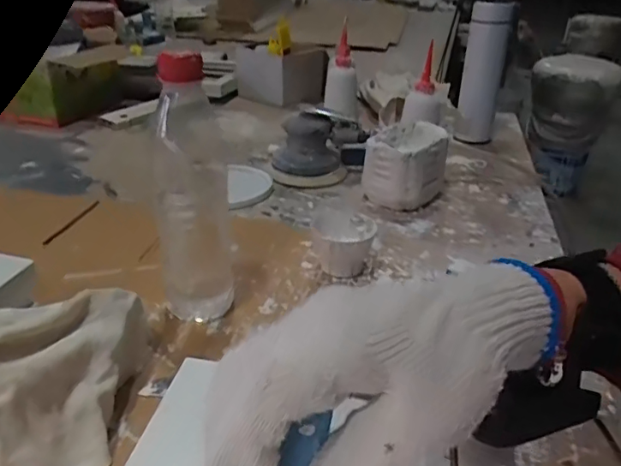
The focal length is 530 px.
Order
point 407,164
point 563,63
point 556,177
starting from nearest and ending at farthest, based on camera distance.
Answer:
point 407,164 < point 563,63 < point 556,177

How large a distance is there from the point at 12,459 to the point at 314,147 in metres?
0.532

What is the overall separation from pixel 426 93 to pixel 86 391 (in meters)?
0.659

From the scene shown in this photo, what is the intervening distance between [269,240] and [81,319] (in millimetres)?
264

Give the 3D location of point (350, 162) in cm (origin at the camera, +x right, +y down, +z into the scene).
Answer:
(6.0, -10.6, 80.0)

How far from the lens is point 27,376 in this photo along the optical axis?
30.1cm

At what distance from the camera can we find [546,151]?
2558mm

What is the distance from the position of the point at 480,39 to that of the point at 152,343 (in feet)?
2.322

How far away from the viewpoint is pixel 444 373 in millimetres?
187

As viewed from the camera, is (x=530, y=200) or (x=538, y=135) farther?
(x=538, y=135)

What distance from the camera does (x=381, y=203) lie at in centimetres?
68.9

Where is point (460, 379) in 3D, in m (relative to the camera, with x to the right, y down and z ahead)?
(0.053, 0.052, 0.188)

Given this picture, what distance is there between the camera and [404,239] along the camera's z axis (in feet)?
1.971

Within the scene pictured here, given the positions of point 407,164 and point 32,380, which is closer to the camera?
point 32,380

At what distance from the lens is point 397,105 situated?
939 millimetres

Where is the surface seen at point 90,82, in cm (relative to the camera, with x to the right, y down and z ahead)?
(-37.4, -25.5, 90.6)

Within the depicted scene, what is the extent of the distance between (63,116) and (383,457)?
0.902 metres

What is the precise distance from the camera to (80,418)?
334 mm

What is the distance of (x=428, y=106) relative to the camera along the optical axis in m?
0.832

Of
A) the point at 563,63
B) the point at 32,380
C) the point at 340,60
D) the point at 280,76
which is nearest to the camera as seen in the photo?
the point at 32,380

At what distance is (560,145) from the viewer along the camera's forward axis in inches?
100.54

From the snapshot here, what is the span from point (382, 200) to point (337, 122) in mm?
138
